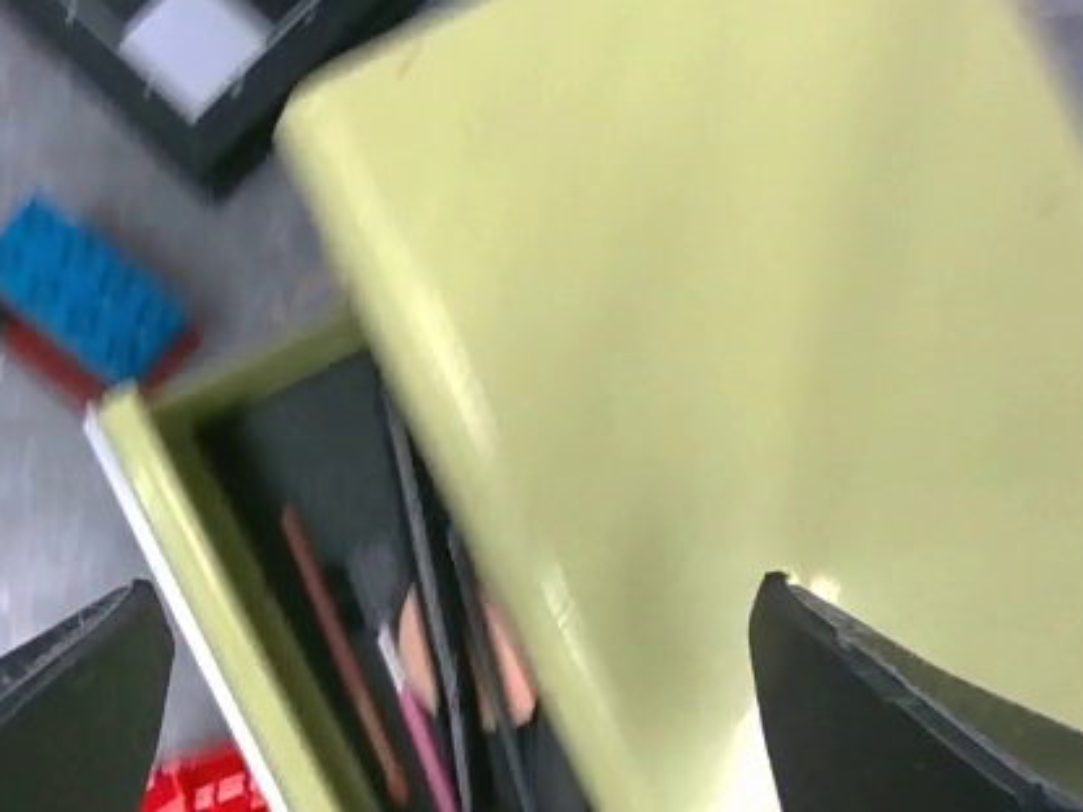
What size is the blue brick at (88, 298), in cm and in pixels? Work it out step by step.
True size ≈ 6.6 cm
Edge pixels: (4, 228), (160, 358)
Size in the image = sqrt((160 - 4)^2 + (358 - 228)^2) = 203 px
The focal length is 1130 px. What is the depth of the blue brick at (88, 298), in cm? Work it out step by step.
Depth = focal length * true size / size in the image = 1130 * 6.6 / 203 = 36.7 cm
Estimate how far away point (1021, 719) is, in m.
0.096
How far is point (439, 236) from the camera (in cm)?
23.3
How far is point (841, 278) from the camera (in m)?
0.231
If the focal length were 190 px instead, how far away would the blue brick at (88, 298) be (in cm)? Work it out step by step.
Depth = focal length * true size / size in the image = 190 * 6.6 / 203 = 6.2 cm
